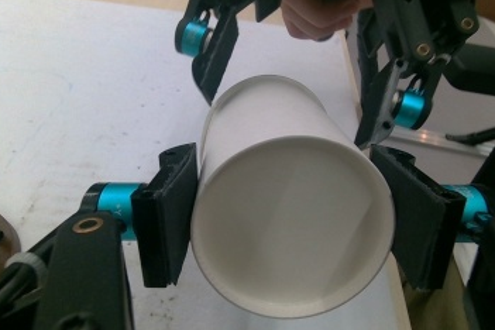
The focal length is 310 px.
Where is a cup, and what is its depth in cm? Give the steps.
Position in the image: (294, 223)
Endpoints: (201, 268), (350, 143)
Span in the image = sqrt((350 - 201)^2 + (268 - 143)^2) = 194 px
Physical span ≈ 5.4 cm
Distance from the camera = focal length * physical span / span in the image = 310 * 5.4 / 194 = 8.6 cm
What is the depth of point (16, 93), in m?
0.302
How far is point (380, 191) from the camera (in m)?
0.082
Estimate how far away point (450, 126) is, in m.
1.280
